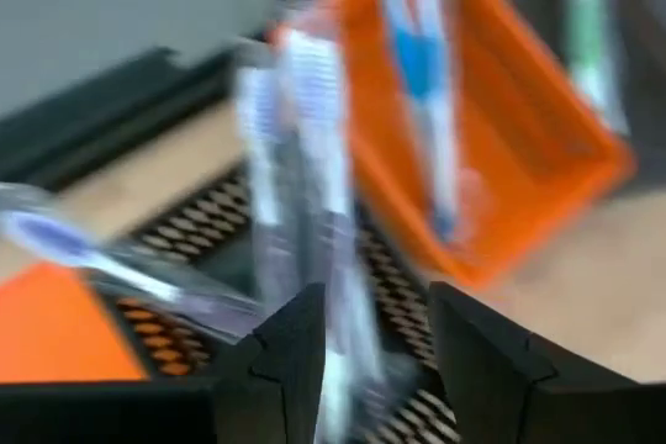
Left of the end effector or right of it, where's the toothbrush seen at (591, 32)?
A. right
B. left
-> A
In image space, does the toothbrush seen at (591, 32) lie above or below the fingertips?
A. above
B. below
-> A
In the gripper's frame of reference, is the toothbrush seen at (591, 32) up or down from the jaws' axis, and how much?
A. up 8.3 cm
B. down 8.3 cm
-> A
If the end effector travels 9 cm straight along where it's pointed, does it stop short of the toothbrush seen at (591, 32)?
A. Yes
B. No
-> A
